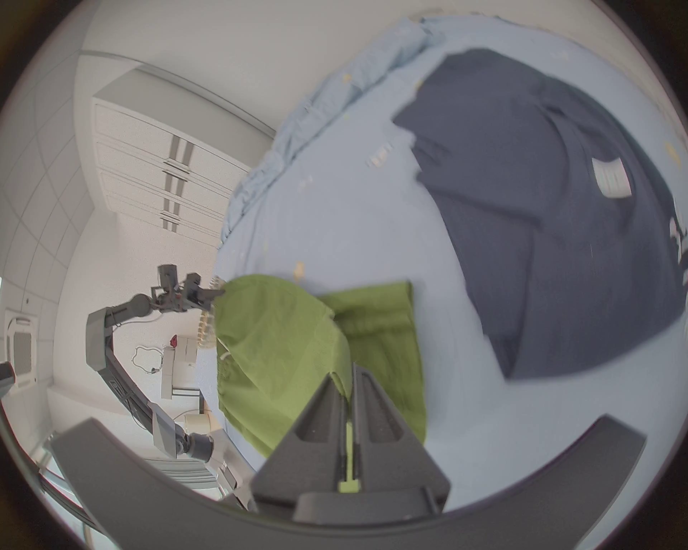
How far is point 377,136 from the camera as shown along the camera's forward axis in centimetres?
28.2

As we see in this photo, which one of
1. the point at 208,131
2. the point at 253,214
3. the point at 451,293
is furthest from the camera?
the point at 208,131

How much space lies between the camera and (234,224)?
0.959m

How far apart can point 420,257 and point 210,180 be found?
5.666 ft

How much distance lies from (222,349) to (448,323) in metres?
0.506

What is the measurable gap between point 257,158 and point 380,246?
1518 millimetres

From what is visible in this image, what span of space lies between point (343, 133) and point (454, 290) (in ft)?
1.417

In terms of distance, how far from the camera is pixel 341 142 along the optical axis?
0.368 meters

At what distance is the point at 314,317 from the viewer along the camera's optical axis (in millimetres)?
211

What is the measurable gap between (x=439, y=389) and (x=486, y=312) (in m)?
0.073

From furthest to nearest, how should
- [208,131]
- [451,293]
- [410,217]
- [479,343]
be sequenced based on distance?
[208,131] > [410,217] > [451,293] > [479,343]

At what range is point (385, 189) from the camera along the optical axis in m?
0.235

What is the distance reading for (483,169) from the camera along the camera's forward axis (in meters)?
0.137

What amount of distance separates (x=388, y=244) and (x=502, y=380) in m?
0.171

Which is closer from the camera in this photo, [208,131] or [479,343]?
[479,343]

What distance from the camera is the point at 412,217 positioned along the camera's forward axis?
195mm

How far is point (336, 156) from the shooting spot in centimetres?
36.1

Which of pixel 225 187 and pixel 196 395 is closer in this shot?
pixel 225 187

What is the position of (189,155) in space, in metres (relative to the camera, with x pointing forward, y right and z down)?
(0.961, -1.120, -0.879)

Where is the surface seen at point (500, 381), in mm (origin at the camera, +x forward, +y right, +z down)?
(101, 118, 79)

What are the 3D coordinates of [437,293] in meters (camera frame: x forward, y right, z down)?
(0.157, 0.085, 0.016)

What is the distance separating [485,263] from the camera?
0.127 meters
